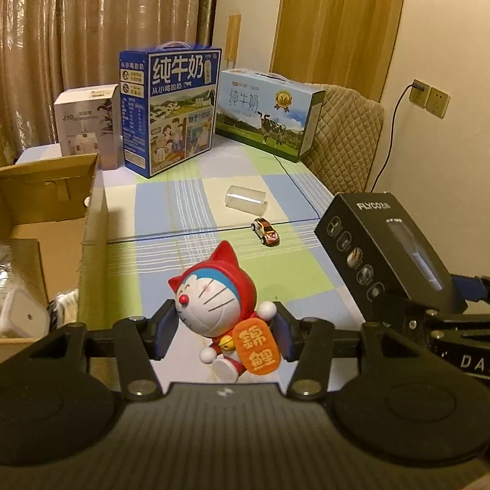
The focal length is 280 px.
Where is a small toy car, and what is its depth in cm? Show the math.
Location: (265, 230)
Edge pixels: (256, 218), (275, 246)
Span in the image = sqrt((275 - 256)^2 + (246 - 218)^2) = 34 px
True span: about 6.3 cm
Distance from the camera = focal length * true span / span in the image = 280 * 6.3 / 34 = 51.9 cm
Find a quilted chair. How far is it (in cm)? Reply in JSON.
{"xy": [346, 135], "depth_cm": 91.5}
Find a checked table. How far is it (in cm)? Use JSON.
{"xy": [172, 211], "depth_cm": 52.7}
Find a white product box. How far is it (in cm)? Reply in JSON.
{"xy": [88, 120], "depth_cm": 51.6}
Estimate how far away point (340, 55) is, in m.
0.752
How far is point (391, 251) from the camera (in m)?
0.169
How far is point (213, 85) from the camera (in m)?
0.605
